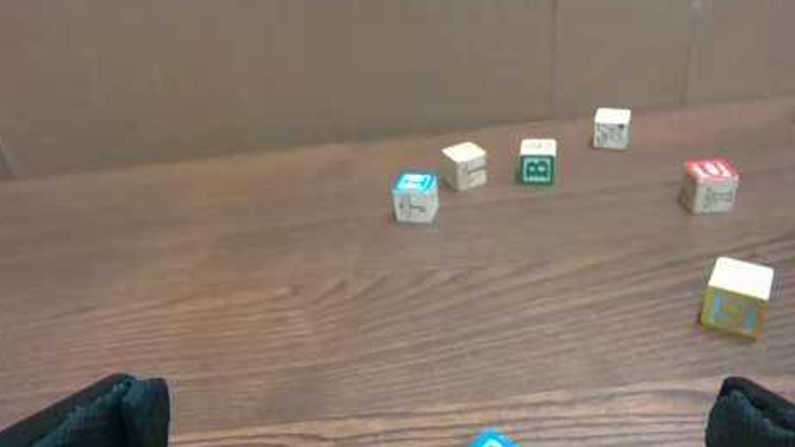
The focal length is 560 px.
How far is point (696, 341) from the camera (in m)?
0.320
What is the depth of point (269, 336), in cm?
36.2
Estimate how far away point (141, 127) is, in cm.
65.5
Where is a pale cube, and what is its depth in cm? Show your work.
Pixel: (711, 180)
Edge pixels: (709, 160), (709, 211)
Apparent size = 211 - 160 = 51 px
Real size ~ 4.0 cm
Depth = focal length * real size / apparent size = 560 * 4.0 / 51 = 43.9 cm
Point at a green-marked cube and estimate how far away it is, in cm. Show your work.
Pixel: (537, 148)
Edge pixels: (537, 139), (537, 184)
Apparent size = 184 - 139 = 45 px
Real size ~ 4.0 cm
Depth = focal length * real size / apparent size = 560 * 4.0 / 45 = 49.8 cm
